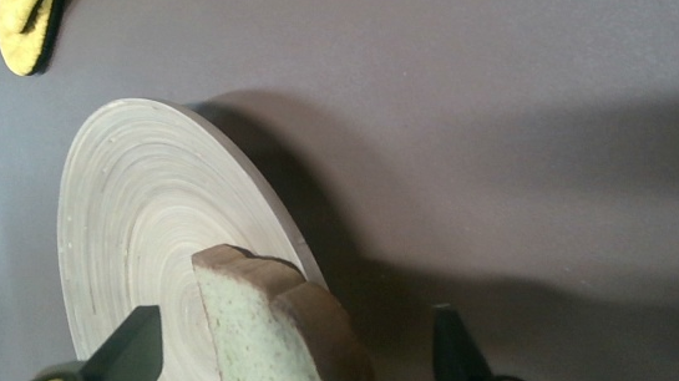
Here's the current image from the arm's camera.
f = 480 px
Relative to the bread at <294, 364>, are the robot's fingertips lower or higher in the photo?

Higher.

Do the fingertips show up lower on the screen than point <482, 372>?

No.

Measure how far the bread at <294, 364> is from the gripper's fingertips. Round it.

2 cm.

